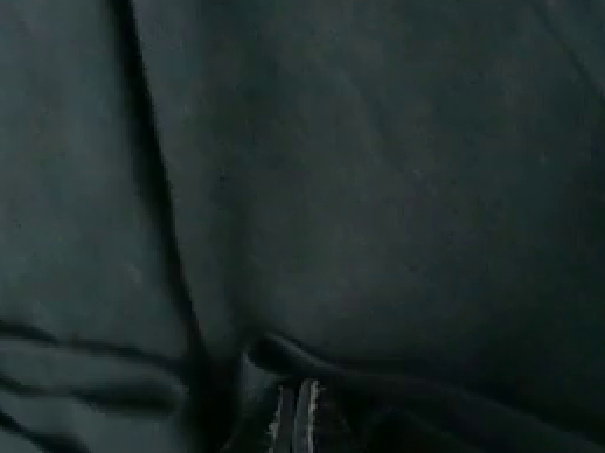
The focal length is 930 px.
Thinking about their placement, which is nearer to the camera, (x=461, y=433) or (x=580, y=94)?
(x=580, y=94)

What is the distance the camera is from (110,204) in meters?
0.133

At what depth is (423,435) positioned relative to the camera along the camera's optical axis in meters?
0.127

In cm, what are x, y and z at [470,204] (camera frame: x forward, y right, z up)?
(11.0, 2.0, 0.3)

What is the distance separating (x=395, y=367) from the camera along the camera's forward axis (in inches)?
4.94

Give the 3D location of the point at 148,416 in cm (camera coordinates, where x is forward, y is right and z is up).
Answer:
(14.4, -2.4, -3.0)

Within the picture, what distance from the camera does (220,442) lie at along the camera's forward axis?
5.69 inches

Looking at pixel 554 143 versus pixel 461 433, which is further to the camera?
pixel 461 433

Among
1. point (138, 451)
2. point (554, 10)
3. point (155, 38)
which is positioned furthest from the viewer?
point (138, 451)

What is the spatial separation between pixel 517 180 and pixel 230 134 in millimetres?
37

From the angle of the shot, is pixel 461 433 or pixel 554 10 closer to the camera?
pixel 554 10

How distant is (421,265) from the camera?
0.117 metres

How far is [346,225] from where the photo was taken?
0.119 m

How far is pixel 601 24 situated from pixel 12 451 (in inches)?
4.90

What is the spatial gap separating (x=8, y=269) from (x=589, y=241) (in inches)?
3.59

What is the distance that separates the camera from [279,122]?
11.8cm

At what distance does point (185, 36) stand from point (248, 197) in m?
0.022

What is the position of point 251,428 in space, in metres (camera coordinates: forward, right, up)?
(0.120, -0.007, -0.027)

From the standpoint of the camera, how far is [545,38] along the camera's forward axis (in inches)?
3.92

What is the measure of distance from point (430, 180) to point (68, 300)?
0.064 meters

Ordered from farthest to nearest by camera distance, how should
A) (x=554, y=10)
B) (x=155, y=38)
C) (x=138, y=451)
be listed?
(x=138, y=451) > (x=155, y=38) > (x=554, y=10)

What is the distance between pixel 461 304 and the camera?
0.117m
